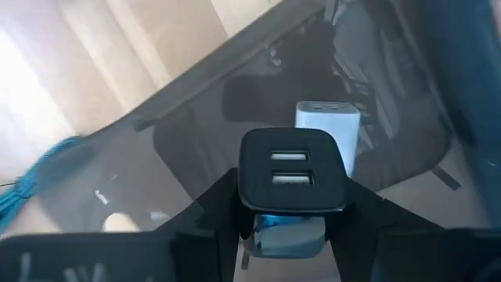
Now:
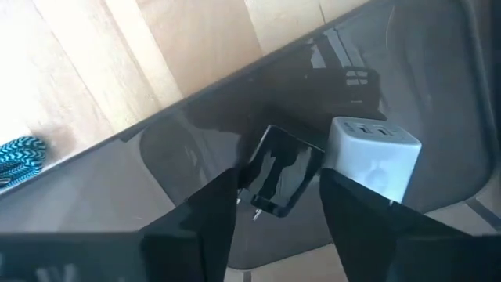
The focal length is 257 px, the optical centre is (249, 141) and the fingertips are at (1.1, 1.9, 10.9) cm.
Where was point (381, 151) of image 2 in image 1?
[328, 120]
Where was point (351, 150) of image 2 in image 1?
[306, 122]
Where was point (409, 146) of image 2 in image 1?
[349, 115]
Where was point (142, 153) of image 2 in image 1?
[155, 145]
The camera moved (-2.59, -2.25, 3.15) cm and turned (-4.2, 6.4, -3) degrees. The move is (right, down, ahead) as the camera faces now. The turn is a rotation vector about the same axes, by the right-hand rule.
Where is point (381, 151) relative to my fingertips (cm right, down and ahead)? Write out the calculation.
Match in image 1: (328, 120)
Lens distortion: small
Corrected for the turn = (328, 120) rotated by (4.2, -6.4, 3) degrees = (299, 105)
Parallax in x = 299 − 381 = -82 px
Pixels from centre = 299 − 249 = 50 px
Depth = (focal length × move right − pixels from centre × move ahead) / parallax = (257 × (-2.59) − 50 × 3.15) / (-82) = (-665.63 − 157.5) / (-82) = -823.13 / (-82) = 10.0 cm
Right of the camera = (x − centre x) × depth / focal length = (381 − 249) × 10.0 / 257 = 5.1 cm
Down from the camera = (y − centre y) × depth / focal length = (151 − 141) × 10.0 / 257 = 0.4 cm
From the fingertips = (right, down, depth) − fingertips = (5.1, 0.4, 10.0) − (1.1, 1.9, 10.9) = (4.0, -1.5, -0.9) cm
Between the fingers? maybe
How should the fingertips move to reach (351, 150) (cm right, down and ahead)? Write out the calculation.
Match in image 1: (306, 122)
Lens distortion: small
Corrected for the turn = (306, 122) rotated by (4.2, -6.4, 3) degrees = (278, 106)
Parallax in x = 278 − 351 = -73 px
Pixels from centre = 278 − 249 = 29 px
Depth = (focal length × move right − pixels from centre × move ahead) / parallax = (257 × (-2.59) − 29 × 3.15) / (-73) = (-665.63 − 91.35) / (-73) = -756.98 / (-73) = 10.4 cm
Right of the camera = (x − centre x) × depth / focal length = (351 − 249) × 10.4 / 257 = 4.1 cm
Down from the camera = (y − centre y) × depth / focal length = (150 − 141) × 10.4 / 257 = 0.4 cm
From the fingertips = (right, down, depth) − fingertips = (4.1, 0.4, 10.4) − (1.1, 1.9, 10.9) = (3.0, -1.5, -0.5) cm
Between the fingers? maybe
